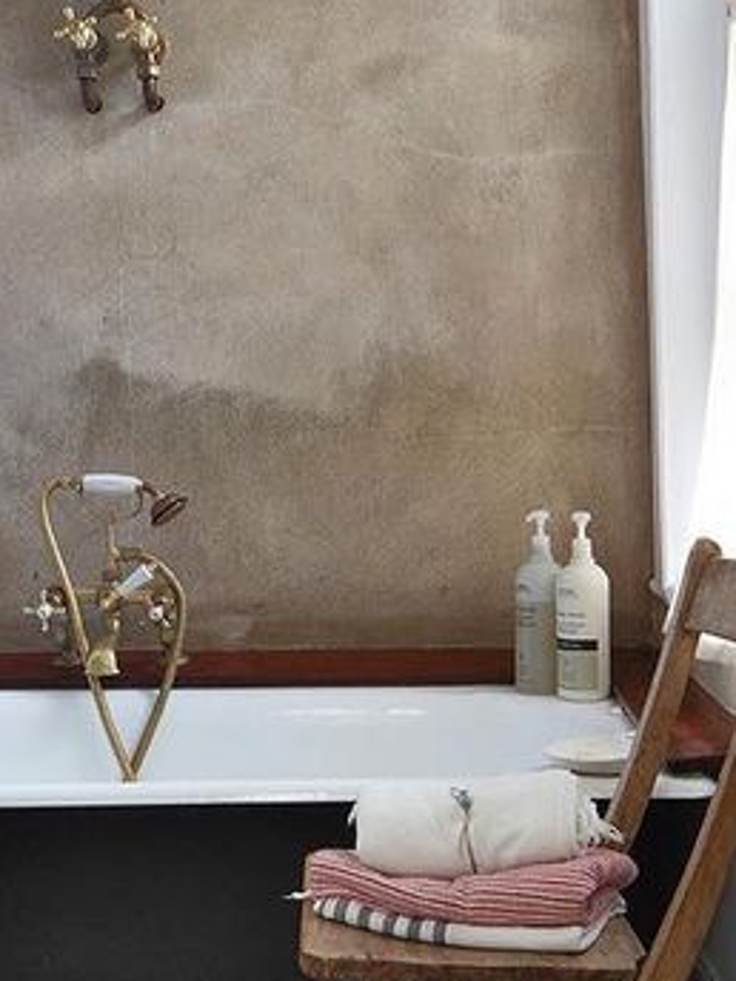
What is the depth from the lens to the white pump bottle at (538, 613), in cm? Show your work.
Edge pixels: (538, 507), (533, 694)
Actual span across the line of sight ≈ 31.6 cm
Span in pixels = √((538 - 533)² + (694 - 507)²) = 187 px
Focal length ≈ 1930 px
Depth = focal length × actual span / span in pixels = 1930 × 31.6 / 187 = 326.1 cm
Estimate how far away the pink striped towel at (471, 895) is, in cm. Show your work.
Edge pixels: (302, 886), (627, 886)
Actual span across the line of sight ≈ 35.9 cm
Span in pixels = 627 - 302 = 325 px
Depth = focal length × actual span / span in pixels = 1930 × 35.9 / 325 = 213.2 cm
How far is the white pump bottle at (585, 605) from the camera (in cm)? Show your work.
Edge pixels: (582, 510), (582, 702)
Actual span across the line of sight ≈ 32.0 cm
Span in pixels = 702 - 510 = 192 px
Depth = focal length × actual span / span in pixels = 1930 × 32.0 / 192 = 321.7 cm
